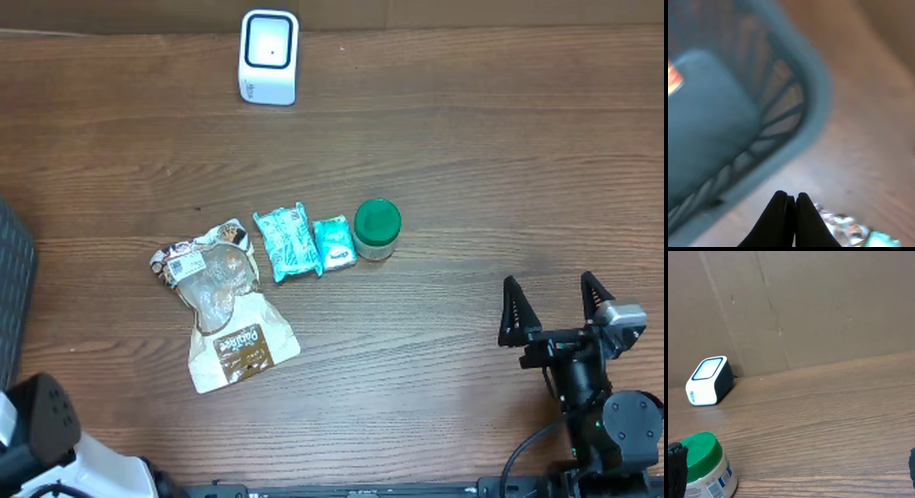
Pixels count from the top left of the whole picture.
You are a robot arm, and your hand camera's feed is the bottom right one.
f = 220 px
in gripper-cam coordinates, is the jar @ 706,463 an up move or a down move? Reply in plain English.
I'd say down.
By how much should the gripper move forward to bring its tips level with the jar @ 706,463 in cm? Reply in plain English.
12.7 cm along the approach axis.
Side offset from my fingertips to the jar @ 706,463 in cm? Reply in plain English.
Approximately 11.9 cm left.
